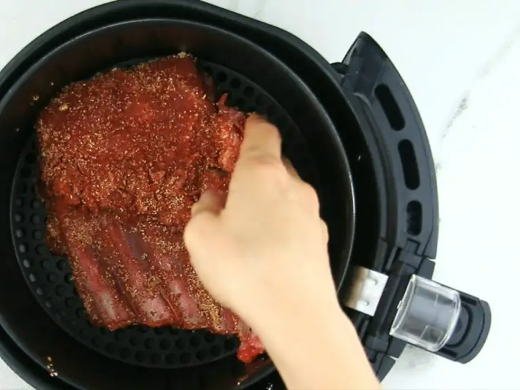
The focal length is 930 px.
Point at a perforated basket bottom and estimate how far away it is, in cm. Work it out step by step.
Position in the image: (58, 268)
Edge pixels: (60, 326), (274, 101)
Size in pixels = √((274 − 60)² + (326 − 101)²) = 311 px
Physical size ≈ 19.4 cm
Distance = focal length × physical size / size in pixels = 930 × 19.4 / 311 = 58.0 cm
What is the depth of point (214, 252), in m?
0.424
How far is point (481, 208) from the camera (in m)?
0.585
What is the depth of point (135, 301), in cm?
56.1
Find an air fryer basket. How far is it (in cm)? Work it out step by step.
Position in the image: (49, 274)
Edge pixels: (12, 335), (270, 55)
Size in pixels = √((270 − 12)² + (335 − 55)²) = 381 px
Physical size ≈ 22.7 cm
Distance = focal length × physical size / size in pixels = 930 × 22.7 / 381 = 55.4 cm
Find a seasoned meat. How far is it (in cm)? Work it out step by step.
Position in the image: (138, 191)
Edge pixels: (125, 68), (150, 325)
Size in pixels = √((150 − 125)² + (325 − 68)²) = 258 px
Physical size ≈ 15.2 cm
Distance = focal length × physical size / size in pixels = 930 × 15.2 / 258 = 54.8 cm
